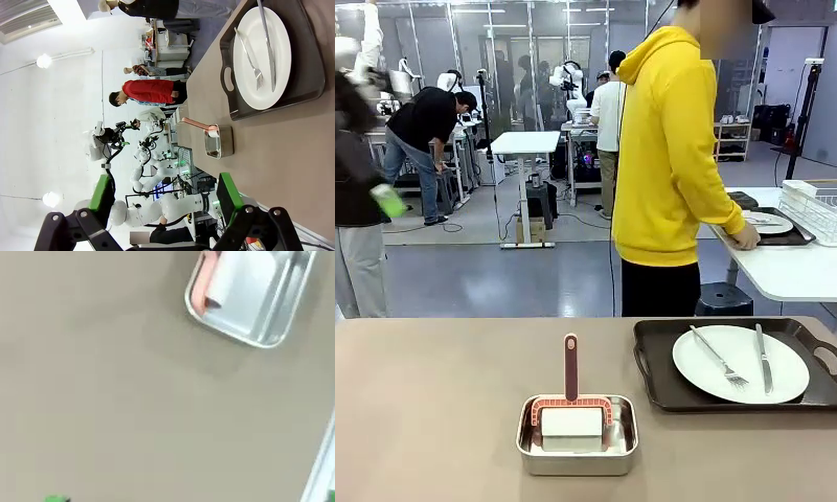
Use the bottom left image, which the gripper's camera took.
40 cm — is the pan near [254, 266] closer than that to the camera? no
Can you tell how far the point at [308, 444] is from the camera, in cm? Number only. 55.3
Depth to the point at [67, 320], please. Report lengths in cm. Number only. 51.9
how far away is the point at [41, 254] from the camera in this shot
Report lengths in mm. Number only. 519
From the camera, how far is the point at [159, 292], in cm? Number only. 53.7
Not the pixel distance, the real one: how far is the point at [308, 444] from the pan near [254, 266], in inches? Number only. 9.5
